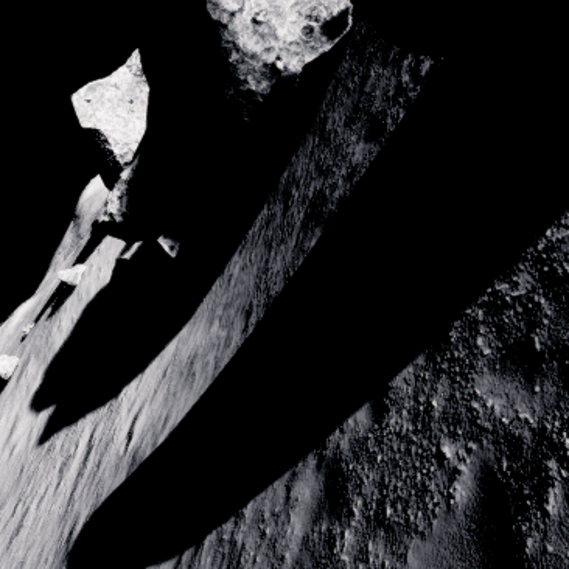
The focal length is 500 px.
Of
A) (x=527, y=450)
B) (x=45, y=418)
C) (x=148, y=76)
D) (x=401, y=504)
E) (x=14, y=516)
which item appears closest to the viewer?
(x=527, y=450)

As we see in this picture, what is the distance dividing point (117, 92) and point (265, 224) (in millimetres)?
23102

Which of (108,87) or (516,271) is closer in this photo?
(516,271)

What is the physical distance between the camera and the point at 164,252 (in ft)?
59.6

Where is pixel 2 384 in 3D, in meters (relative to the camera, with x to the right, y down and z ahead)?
(-23.22, 8.19, 39.87)

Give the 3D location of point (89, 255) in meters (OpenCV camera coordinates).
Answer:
(-15.49, -2.30, 38.63)

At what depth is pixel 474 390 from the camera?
445 centimetres

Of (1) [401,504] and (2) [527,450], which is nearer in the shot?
(2) [527,450]

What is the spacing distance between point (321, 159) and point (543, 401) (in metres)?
10.4

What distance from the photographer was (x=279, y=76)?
1414 cm

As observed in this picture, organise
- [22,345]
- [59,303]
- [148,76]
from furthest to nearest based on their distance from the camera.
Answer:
1. [22,345]
2. [59,303]
3. [148,76]

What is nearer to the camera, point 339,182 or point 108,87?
point 339,182

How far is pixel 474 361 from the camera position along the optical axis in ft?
15.2

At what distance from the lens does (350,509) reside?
5270 millimetres

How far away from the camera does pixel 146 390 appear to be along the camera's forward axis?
18.9m

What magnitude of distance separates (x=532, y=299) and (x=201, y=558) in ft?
22.3

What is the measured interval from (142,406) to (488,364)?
16.0 metres

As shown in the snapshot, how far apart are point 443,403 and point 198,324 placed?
13.9 m

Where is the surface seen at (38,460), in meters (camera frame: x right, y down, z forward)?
(-12.97, 9.23, 25.61)

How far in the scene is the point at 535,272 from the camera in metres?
4.44

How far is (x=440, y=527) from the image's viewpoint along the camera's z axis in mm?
4010

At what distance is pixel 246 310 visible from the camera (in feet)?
44.1

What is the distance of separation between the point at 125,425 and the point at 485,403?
17114 millimetres
